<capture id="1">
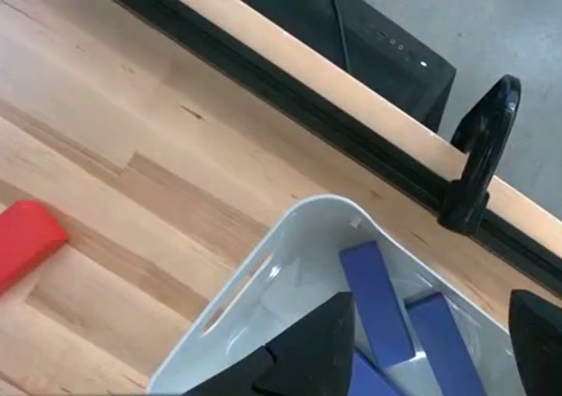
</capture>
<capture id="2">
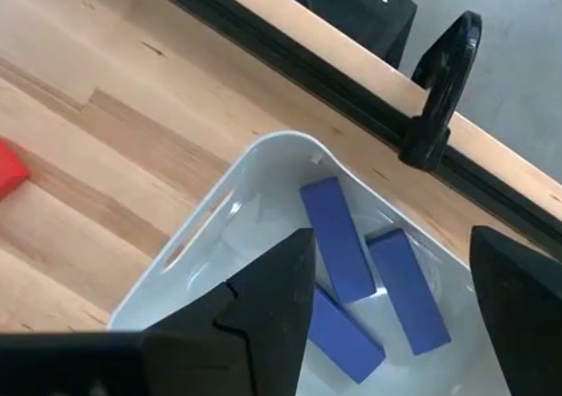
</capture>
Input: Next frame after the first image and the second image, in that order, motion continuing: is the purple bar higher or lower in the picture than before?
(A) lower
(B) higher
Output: B
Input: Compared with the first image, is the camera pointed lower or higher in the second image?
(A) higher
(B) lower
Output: B
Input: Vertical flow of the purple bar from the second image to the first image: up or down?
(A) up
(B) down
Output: B
